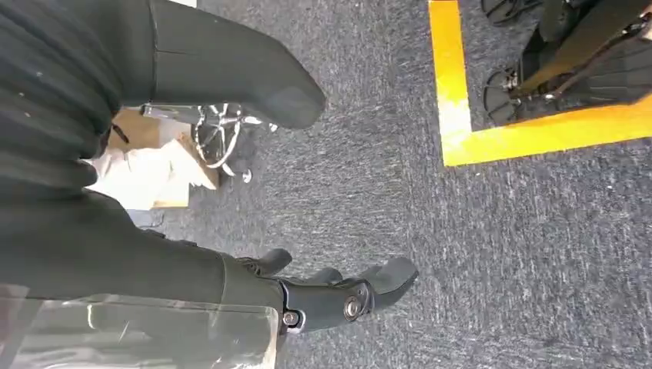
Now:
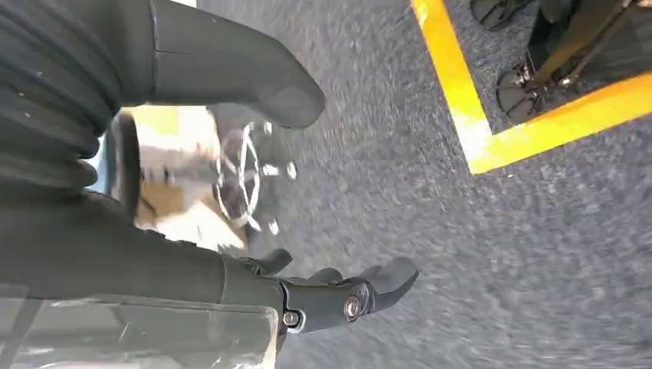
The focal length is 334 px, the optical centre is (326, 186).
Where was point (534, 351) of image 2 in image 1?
[461, 333]
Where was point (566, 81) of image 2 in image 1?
[549, 96]
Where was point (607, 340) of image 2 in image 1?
[522, 333]
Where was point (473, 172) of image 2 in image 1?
[445, 163]
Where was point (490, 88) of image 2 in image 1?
[480, 84]
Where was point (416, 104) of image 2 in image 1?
[406, 85]
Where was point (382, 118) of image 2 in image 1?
[372, 90]
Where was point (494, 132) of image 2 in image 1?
[474, 129]
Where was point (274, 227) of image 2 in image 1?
[247, 177]
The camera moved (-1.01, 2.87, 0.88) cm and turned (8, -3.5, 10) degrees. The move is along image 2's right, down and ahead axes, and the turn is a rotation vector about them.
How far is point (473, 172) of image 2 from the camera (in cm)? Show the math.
Same point in image 1: (445, 163)
Lens distortion: small
With the camera's turn undone = (445, 163) rotated by (-8, 3.5, -10) degrees = (466, 187)
Shift in y = 187 - 172 = 15 px
Pixels from centre = 187 - 186 = 1 px
Depth = (focal length * move down - pixels from centre * move ahead) / shift = (334 * 2.87 - 1 * 0.88) / 15 = (958.58 - 0.88) / 15 = 957.7 / 15 = 63.8 cm
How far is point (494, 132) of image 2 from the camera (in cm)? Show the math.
Same point in image 1: (474, 129)
Lens distortion: small
With the camera's turn undone = (474, 129) rotated by (-8, 3.5, -10) degrees = (488, 148)
Shift in y = 148 - 132 = 16 px
Pixels from centre = 148 - 186 = -38 px
Depth = (focal length * move down - pixels from centre * move ahead) / shift = (334 * 2.87 - (-38) * 0.88) / 16 = (958.58 - (-33.44)) / 16 = 992.02 / 16 = 62.0 cm
